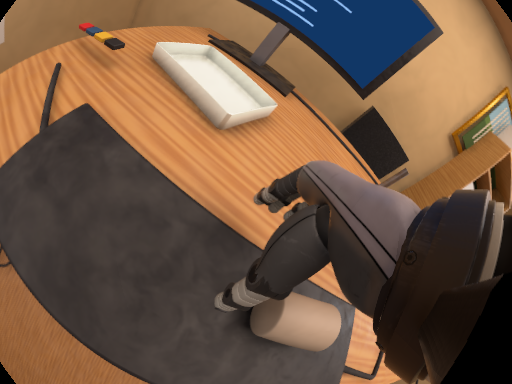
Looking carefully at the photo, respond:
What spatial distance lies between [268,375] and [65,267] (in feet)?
0.84

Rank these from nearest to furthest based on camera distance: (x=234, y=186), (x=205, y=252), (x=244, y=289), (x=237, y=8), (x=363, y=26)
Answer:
(x=244, y=289), (x=205, y=252), (x=234, y=186), (x=363, y=26), (x=237, y=8)

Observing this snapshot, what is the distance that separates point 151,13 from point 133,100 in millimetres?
2038

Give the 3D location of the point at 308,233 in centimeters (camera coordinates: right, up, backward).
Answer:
(2.2, -1.7, -7.3)

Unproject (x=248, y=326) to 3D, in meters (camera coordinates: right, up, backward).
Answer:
(-0.009, -0.157, -0.177)

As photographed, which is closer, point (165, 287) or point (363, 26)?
point (165, 287)

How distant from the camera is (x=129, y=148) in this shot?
19.5cm

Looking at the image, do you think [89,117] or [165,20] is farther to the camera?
[165,20]

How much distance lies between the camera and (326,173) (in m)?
0.09

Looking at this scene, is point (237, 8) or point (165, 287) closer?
point (165, 287)

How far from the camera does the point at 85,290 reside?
0.333ft

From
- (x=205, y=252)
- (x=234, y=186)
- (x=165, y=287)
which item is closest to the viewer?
(x=165, y=287)

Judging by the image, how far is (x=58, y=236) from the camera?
0.10 metres

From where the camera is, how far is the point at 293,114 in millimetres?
588

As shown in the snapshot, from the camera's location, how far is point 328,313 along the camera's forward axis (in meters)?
0.17

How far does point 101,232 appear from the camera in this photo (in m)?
0.14

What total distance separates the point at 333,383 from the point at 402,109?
1.66 m

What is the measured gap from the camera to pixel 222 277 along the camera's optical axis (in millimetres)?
193

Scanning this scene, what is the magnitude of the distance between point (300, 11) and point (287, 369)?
3.123ft

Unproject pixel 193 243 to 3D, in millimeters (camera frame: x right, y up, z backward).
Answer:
(-70, -58, -194)

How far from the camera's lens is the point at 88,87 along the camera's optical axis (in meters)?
0.20

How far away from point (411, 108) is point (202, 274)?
1.70m

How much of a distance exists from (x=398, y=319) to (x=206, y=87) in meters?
0.47
